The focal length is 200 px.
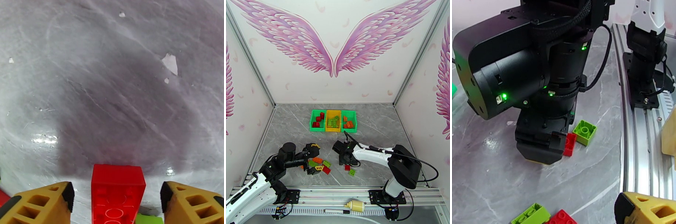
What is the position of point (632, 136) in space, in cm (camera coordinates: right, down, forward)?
(12.9, 4.5, 34.7)

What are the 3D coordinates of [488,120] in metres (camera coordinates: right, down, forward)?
(-0.147, 0.018, 0.366)

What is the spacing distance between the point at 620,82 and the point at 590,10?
13.07 inches

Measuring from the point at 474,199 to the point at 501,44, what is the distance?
25.4cm

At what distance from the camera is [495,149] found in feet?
1.07

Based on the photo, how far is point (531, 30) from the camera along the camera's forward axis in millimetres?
127

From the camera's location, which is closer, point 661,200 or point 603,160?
point 661,200

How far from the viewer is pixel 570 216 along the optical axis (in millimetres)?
257

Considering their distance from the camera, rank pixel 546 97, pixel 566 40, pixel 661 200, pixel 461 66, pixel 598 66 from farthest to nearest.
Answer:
pixel 598 66
pixel 546 97
pixel 566 40
pixel 461 66
pixel 661 200

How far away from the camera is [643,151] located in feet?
1.07

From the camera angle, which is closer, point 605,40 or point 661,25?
point 661,25

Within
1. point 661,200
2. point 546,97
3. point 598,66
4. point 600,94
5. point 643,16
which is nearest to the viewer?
point 661,200

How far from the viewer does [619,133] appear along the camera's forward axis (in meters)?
0.35

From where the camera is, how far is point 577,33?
0.16 metres

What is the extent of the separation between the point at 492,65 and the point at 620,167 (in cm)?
26.4

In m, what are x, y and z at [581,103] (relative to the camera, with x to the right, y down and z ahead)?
(0.035, -0.018, 0.399)

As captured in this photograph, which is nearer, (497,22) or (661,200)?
(661,200)

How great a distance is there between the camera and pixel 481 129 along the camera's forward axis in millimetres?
353

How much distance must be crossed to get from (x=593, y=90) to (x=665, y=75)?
211mm

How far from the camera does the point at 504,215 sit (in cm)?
25.2

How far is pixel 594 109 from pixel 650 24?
0.20m

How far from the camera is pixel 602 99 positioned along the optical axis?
405 mm

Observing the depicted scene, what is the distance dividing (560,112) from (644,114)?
9.26 inches
